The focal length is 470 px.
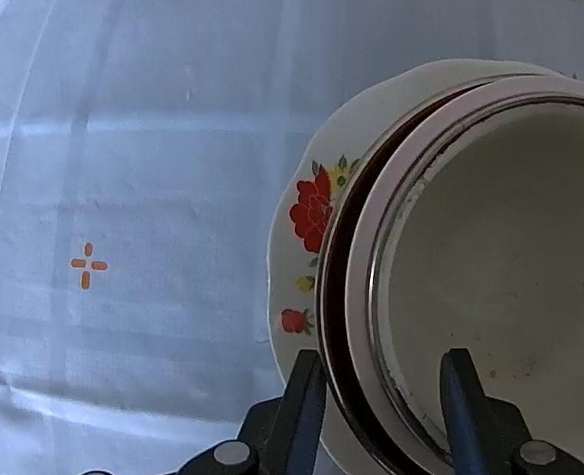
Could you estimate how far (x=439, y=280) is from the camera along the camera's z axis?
0.475 feet

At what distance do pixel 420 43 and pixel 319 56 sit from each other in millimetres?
51

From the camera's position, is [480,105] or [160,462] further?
[160,462]

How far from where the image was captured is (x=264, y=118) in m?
0.216

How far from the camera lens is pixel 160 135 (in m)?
0.219

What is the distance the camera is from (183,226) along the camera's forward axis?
0.691ft

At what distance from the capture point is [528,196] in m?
0.137

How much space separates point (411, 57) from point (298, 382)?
174 mm

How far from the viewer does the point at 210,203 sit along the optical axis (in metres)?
0.211

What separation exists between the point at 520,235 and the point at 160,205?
0.154 meters

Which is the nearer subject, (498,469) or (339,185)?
(498,469)

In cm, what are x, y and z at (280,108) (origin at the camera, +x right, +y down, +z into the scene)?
(-0.7, -6.0, 21.6)

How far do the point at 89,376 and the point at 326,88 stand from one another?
177 mm

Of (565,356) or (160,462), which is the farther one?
(160,462)

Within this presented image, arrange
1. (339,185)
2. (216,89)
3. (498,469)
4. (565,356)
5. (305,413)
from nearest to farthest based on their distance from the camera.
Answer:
(498,469) → (305,413) → (565,356) → (339,185) → (216,89)

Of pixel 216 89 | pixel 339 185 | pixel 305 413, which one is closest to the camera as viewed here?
pixel 305 413

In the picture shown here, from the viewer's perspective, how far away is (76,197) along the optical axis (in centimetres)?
21.8

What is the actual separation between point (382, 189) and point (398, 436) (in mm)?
60

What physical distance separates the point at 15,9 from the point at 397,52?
0.250 meters

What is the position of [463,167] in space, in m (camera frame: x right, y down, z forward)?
(0.050, -0.021, 0.130)

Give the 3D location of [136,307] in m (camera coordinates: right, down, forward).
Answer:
(-0.072, 0.031, 0.206)

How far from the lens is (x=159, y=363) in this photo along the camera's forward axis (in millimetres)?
201

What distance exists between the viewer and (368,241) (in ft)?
0.349
